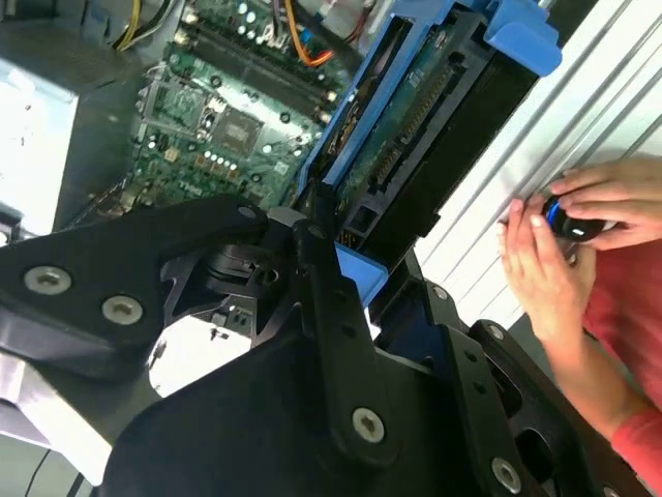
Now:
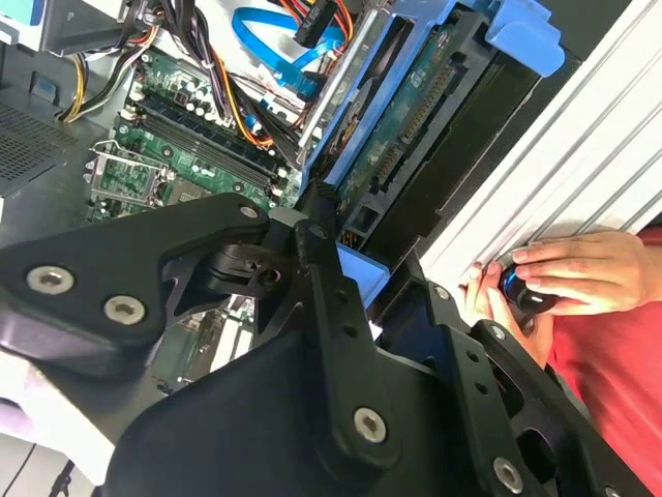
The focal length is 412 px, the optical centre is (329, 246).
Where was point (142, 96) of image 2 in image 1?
[195, 18]
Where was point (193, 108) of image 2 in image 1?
[245, 31]
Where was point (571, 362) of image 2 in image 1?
[602, 315]
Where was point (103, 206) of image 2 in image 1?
[152, 140]
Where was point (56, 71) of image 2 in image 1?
[108, 0]
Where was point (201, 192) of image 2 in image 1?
[248, 123]
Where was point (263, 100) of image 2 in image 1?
[318, 14]
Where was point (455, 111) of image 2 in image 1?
moved
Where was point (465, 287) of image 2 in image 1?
[505, 223]
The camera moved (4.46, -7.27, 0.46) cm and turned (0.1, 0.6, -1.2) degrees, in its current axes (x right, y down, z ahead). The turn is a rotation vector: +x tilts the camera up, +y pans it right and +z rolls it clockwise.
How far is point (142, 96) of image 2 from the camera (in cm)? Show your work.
Match in image 1: (195, 18)
Lens distortion: small
Corrected for the turn = (195, 18) rotated by (-0.1, -0.6, 1.2) degrees = (195, 15)
Parallax in y = 15 - 96 = -81 px
Pixels from centre = 15 - 246 = -231 px
Depth = (focal length * move down - pixels from centre * move ahead) / parallax = (412 * (-7.27) - (-231) * 0.46) / (-81) = (-2995.24 - (-106.26)) / (-81) = -2888.98 / (-81) = 35.7 cm
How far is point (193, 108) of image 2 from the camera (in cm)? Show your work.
Match in image 1: (245, 31)
Lens distortion: small
Corrected for the turn = (245, 31) rotated by (-0.1, -0.6, 1.2) degrees = (245, 30)
Parallax in y = 30 - 108 = -78 px
Pixels from centre = 30 - 246 = -216 px
Depth = (focal length * move down - pixels from centre * move ahead) / parallax = (412 * (-7.27) - (-216) * 0.46) / (-78) = (-2995.24 - (-99.36)) / (-78) = -2895.88 / (-78) = 37.1 cm
